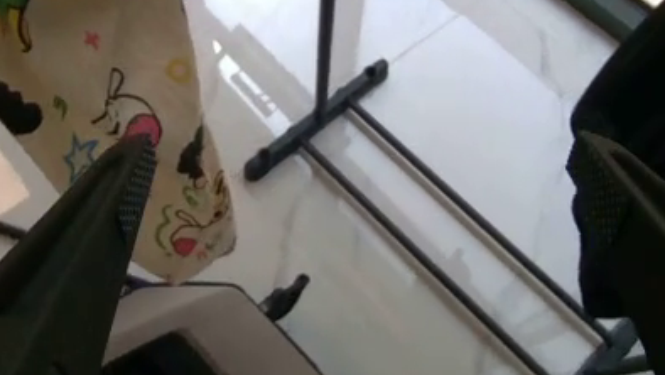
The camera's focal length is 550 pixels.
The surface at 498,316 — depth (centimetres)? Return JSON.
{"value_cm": 103.3}

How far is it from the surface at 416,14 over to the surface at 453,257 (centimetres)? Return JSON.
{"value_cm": 58.7}

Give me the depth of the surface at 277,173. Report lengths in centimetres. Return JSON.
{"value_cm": 110.3}

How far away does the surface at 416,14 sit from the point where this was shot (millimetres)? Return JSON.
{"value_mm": 1283}

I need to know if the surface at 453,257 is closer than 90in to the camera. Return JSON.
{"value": true}

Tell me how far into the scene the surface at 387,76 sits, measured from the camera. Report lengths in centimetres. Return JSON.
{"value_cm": 122.2}

